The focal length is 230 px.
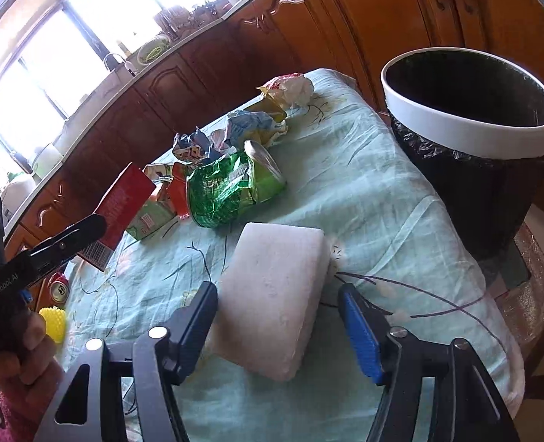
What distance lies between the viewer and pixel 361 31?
0.520 metres

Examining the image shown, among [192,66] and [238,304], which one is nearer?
[238,304]

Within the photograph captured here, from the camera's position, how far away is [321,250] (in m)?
0.115

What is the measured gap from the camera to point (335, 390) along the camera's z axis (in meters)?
0.092

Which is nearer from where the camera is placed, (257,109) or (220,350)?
(220,350)

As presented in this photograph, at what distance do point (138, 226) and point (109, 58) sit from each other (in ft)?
6.557

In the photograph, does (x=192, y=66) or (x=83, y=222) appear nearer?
(x=83, y=222)

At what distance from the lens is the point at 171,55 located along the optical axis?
1090mm

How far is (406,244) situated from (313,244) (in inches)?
2.24

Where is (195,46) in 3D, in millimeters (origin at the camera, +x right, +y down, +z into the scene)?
(-487, -1096, 1116)

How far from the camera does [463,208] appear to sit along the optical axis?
15.8 cm

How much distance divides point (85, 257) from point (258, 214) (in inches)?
5.72

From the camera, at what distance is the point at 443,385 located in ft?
0.154

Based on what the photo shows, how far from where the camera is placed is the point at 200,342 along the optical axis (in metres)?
0.085

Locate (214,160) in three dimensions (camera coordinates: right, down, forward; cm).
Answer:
(-6.7, -7.0, 26.0)

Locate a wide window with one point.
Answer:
(92,32)

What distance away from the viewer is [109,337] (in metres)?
0.200

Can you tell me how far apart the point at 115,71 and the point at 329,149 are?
6.769 feet
